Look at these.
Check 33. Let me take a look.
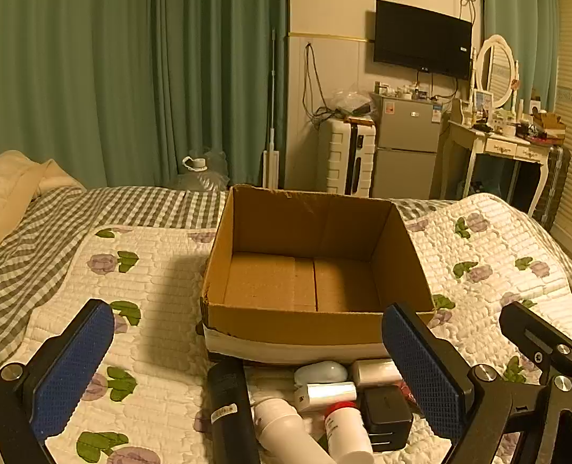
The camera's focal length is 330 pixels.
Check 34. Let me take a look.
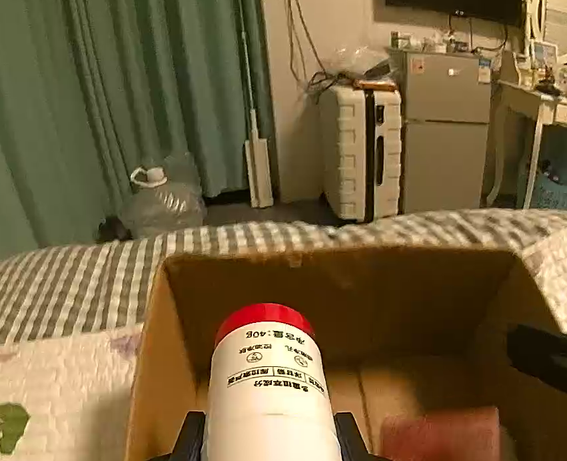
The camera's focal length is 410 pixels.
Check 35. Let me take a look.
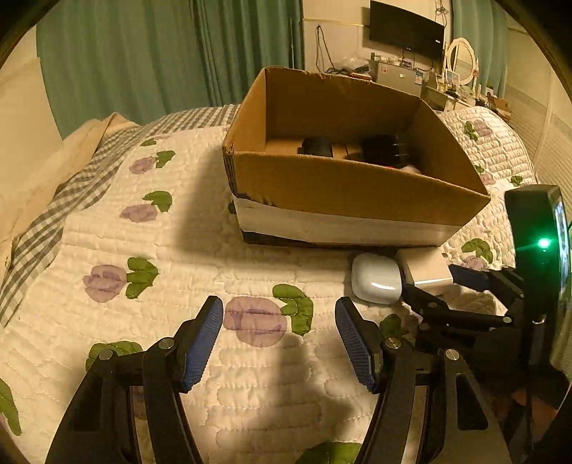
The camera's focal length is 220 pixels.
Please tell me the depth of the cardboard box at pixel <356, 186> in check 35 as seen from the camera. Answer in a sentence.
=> The depth is 12.9cm.
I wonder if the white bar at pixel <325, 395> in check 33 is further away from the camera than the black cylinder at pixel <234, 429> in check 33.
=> Yes.
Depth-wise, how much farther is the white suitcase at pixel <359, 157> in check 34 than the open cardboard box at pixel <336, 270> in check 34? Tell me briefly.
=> Roughly 142.2cm farther from the camera.
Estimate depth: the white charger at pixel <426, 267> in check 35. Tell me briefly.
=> Roughly 17.2cm.
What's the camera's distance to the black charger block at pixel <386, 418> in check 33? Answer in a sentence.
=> That's 25.2cm.
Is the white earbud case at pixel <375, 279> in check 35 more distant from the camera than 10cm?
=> Yes.
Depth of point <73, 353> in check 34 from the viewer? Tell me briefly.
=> Around 29.3cm.
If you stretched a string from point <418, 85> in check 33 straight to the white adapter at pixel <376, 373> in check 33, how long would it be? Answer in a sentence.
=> That's roughly 216.1cm.
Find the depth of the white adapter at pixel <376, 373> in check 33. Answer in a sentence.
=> I'd say 30.7cm.
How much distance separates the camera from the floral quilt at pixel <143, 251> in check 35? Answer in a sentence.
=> It's 17.8cm away.
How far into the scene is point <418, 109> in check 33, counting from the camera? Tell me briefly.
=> Depth: 170.4cm.
